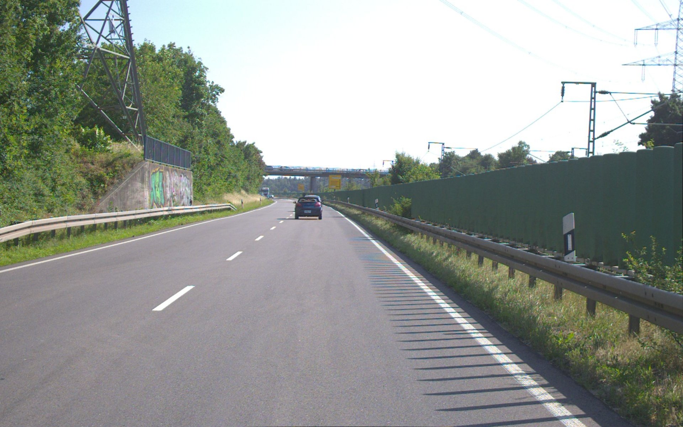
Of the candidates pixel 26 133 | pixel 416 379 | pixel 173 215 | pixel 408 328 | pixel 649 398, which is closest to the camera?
pixel 649 398

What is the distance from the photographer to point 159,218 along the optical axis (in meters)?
50.3

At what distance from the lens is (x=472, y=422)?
8.31 m

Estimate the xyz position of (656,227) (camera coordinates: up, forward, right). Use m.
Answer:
(-0.17, 11.70, 3.05)

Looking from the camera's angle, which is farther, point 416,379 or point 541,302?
point 541,302

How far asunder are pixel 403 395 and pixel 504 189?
1289cm

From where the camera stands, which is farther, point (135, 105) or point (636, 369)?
point (135, 105)

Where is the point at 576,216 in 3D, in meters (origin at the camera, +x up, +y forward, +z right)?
(-0.09, 15.67, 3.05)

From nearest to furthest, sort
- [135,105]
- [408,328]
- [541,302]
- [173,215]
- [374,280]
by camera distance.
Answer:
[408,328] < [541,302] < [374,280] < [173,215] < [135,105]

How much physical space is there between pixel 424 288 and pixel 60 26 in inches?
1282

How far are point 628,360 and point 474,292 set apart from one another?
789cm

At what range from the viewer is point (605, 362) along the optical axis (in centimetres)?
1095

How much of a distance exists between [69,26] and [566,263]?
3629 cm

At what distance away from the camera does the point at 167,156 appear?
180 ft

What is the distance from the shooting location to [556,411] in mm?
8797

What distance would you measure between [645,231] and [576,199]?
3.66m

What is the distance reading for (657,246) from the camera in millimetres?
11676

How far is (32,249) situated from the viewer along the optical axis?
28244mm

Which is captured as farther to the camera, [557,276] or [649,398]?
[557,276]

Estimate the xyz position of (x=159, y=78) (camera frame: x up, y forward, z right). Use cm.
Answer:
(700, 6573, -969)

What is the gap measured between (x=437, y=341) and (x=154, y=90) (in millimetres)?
55881

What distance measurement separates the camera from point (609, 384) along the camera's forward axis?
394 inches

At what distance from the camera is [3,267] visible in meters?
23.3
